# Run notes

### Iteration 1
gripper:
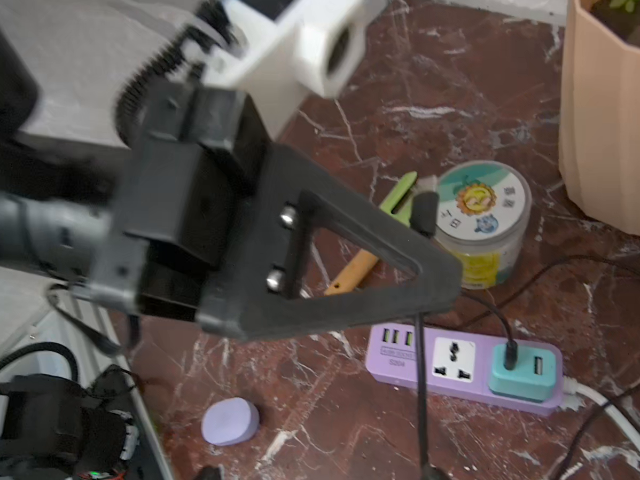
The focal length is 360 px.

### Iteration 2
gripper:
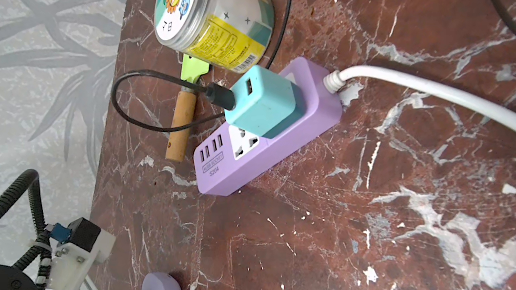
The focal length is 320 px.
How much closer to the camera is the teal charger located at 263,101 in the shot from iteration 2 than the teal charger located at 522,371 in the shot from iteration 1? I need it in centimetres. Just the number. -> 4.4
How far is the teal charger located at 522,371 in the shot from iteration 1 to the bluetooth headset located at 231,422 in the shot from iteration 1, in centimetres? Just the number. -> 27.6
